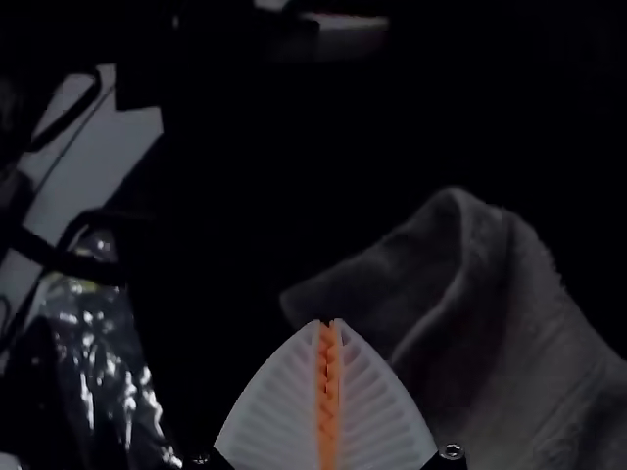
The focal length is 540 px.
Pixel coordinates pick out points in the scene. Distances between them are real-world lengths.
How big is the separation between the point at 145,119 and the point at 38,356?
10.42 inches

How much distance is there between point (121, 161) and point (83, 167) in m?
0.094

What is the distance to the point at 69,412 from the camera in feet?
1.069

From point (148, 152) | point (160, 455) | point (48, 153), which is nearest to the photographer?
point (160, 455)

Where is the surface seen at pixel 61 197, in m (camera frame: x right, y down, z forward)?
(-0.306, -0.058, 0.566)

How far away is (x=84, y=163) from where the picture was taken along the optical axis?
0.565 metres

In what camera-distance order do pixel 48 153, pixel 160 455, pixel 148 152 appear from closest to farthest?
pixel 160 455
pixel 148 152
pixel 48 153

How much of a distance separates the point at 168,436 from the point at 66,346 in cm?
12.1

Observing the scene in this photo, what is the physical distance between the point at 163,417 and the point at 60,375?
0.322 feet

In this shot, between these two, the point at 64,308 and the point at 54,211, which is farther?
the point at 54,211

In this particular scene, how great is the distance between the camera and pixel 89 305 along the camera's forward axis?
0.383m

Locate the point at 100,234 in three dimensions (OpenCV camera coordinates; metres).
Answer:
(-0.193, -0.011, 0.437)

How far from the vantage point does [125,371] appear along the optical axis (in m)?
0.339

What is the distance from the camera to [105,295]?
38.6 centimetres

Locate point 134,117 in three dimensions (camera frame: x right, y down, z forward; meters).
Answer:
(-0.197, -0.136, 0.526)

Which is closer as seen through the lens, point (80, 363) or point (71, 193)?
point (80, 363)

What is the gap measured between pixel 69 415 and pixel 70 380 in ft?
0.093

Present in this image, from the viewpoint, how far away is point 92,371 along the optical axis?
13.53 inches

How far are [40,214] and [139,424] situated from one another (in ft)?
1.271

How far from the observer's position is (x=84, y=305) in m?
0.385

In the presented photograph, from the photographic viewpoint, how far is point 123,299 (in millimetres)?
378

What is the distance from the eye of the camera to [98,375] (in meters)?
0.341
